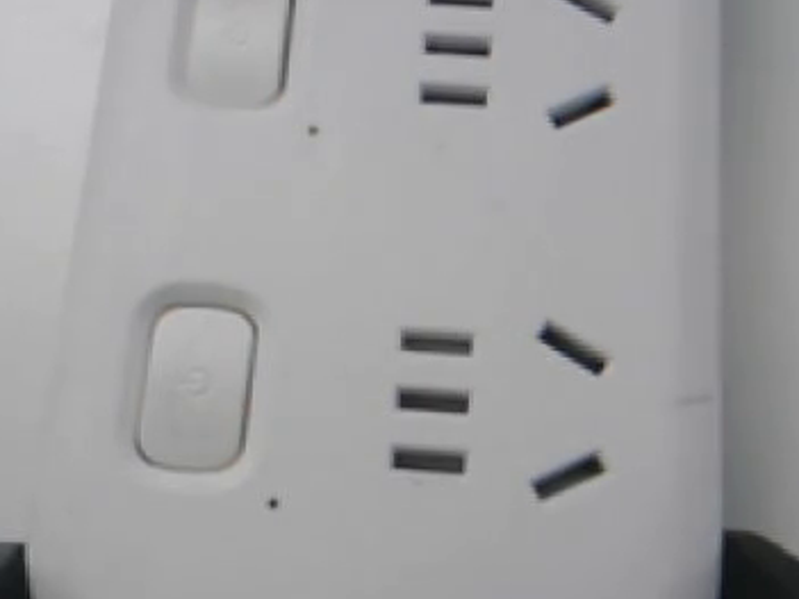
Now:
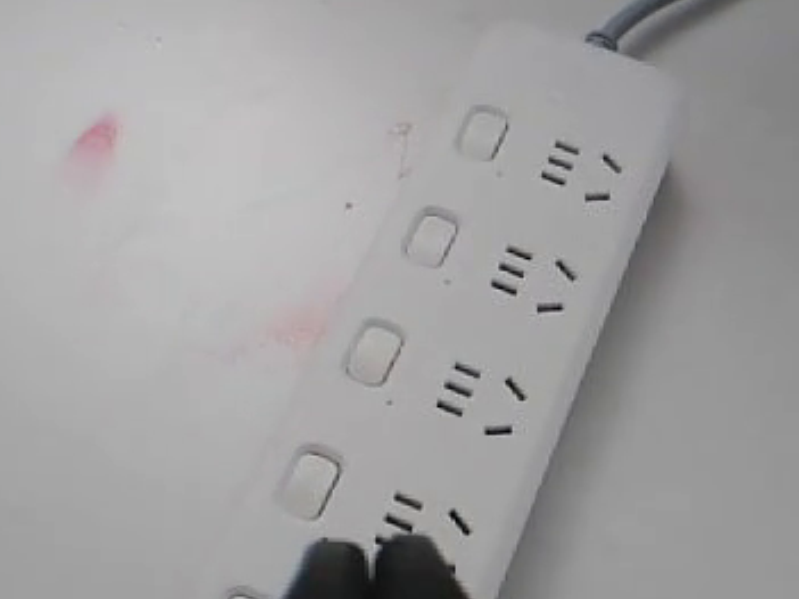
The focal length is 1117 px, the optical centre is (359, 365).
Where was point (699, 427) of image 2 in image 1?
out of view
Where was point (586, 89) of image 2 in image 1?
out of view
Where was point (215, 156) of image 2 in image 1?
out of view
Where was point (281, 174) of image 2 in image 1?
out of view
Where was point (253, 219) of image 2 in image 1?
out of view
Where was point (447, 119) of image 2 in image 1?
out of view
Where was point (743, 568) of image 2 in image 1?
out of view
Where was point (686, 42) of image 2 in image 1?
out of view
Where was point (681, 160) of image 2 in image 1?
out of view
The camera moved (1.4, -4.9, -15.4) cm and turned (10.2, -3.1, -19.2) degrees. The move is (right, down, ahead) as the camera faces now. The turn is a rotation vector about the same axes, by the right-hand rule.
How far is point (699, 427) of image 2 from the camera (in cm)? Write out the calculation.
In image 1: out of view, so can't triangulate
Depth by eye ≈ 33.7 cm
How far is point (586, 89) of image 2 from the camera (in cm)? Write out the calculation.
In image 1: out of view, so can't triangulate
Depth by eye ≈ 35.0 cm
